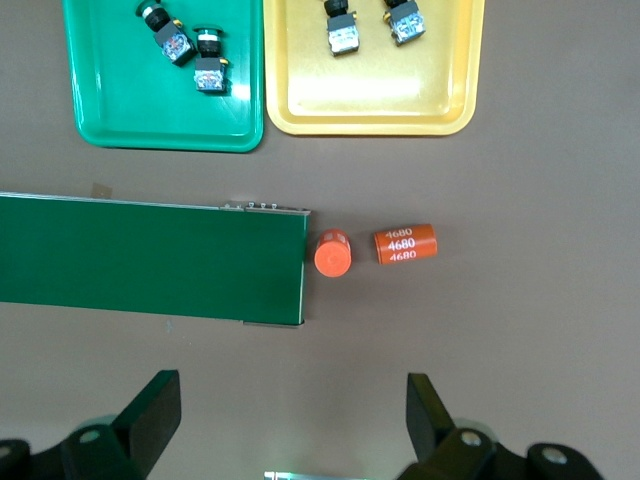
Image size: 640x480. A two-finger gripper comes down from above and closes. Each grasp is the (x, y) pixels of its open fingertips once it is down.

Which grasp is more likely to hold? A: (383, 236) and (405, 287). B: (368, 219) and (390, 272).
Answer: B

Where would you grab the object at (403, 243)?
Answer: [[400, 221], [406, 262]]

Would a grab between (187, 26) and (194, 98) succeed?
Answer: No

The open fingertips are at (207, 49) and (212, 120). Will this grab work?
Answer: No

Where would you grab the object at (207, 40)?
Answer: [[213, 22], [217, 96]]

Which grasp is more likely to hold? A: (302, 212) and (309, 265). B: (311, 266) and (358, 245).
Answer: B

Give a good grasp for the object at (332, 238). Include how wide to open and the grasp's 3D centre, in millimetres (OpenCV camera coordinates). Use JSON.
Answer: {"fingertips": [[308, 251], [357, 254]], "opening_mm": 66, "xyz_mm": [14, 15, 512]}

